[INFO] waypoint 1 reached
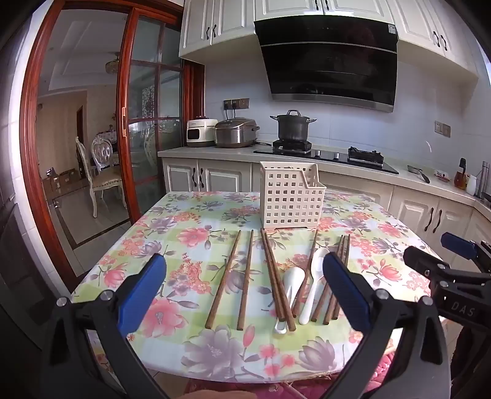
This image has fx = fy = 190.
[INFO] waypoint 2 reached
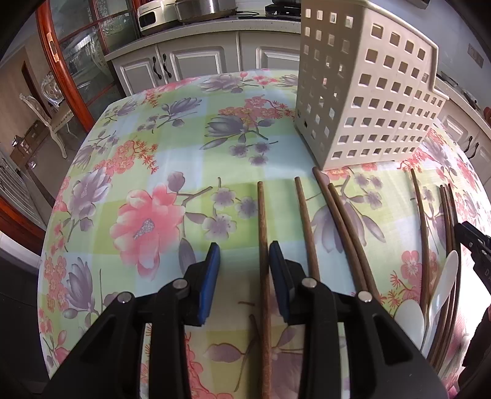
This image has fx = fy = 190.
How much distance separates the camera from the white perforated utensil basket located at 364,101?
98 millimetres
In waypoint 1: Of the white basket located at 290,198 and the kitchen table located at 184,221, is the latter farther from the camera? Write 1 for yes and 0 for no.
1
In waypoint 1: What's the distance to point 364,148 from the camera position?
1162 millimetres
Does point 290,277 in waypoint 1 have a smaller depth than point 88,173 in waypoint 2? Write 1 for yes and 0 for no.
0
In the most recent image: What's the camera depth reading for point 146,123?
230 millimetres
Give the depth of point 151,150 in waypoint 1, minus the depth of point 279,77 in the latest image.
1171 millimetres
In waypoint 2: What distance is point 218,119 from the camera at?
216 millimetres
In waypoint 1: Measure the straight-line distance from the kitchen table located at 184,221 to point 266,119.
1251 millimetres
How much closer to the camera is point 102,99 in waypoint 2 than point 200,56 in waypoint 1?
411 millimetres
